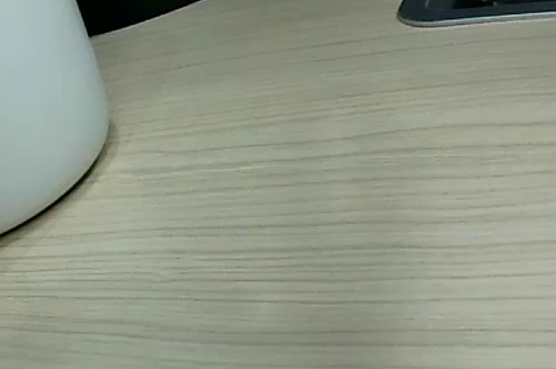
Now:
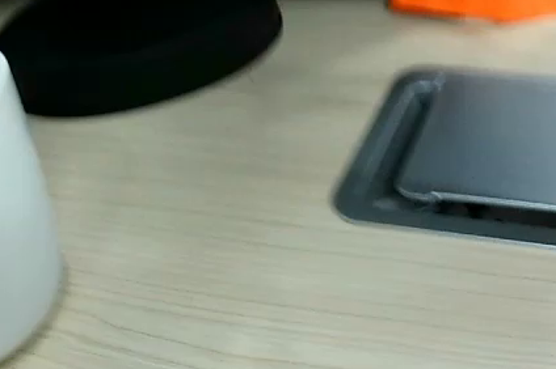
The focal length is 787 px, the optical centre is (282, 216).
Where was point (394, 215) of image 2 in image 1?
[467, 13]
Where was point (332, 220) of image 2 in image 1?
[404, 29]
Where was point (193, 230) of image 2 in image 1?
[254, 66]
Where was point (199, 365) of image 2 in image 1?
[286, 157]
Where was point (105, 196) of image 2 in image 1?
[150, 69]
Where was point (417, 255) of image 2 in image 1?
[505, 34]
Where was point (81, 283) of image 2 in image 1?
[134, 131]
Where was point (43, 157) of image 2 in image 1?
hidden
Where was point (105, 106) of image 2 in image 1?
[139, 10]
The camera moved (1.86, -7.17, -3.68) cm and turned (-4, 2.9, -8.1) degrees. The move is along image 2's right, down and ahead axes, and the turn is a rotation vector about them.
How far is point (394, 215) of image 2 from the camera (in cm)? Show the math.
In image 1: (467, 13)
Lens distortion: too large to triangulate
Depth by eye ~ 26.8 cm
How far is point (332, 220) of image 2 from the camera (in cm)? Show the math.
In image 1: (404, 29)
Lens distortion: too large to triangulate
Depth by eye ~ 27.2 cm
